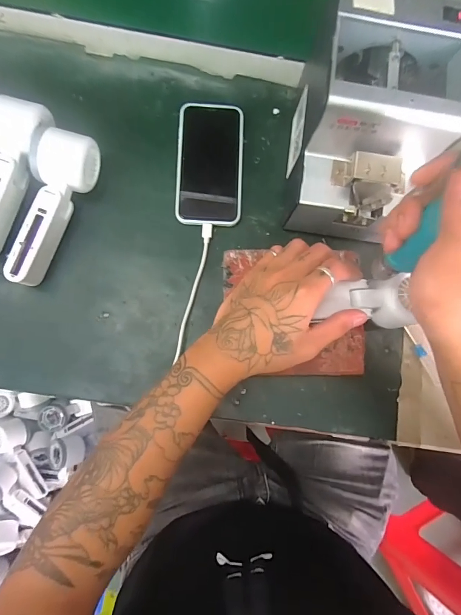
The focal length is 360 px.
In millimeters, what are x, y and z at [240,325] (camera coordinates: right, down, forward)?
(9, 16, 320)

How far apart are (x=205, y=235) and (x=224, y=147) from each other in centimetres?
10.9

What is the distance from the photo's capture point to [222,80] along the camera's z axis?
0.437 m

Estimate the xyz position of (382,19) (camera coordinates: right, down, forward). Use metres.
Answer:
(0.130, -0.247, 0.311)

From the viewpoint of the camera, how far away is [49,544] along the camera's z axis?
282 millimetres

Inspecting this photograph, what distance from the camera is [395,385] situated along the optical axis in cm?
41.1

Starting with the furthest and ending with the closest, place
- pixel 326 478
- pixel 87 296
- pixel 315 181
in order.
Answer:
1. pixel 326 478
2. pixel 87 296
3. pixel 315 181

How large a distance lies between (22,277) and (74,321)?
0.067 m

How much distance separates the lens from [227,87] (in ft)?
1.431

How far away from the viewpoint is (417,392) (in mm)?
409

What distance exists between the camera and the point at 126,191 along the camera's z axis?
42.0cm

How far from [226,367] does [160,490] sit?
0.390 feet

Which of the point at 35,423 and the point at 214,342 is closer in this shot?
the point at 214,342

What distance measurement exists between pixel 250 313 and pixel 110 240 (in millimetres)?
201

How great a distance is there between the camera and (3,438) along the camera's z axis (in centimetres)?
73.2

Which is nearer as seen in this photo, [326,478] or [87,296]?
[87,296]

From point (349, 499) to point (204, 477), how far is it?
0.212 meters

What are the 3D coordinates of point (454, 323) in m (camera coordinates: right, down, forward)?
(0.159, 0.011, 0.259)

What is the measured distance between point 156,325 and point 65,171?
0.187 meters

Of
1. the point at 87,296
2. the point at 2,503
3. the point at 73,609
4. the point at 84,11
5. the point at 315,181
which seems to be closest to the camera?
the point at 73,609

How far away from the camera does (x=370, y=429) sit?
40.4cm

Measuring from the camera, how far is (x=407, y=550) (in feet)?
3.098

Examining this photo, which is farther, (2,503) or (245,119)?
(2,503)
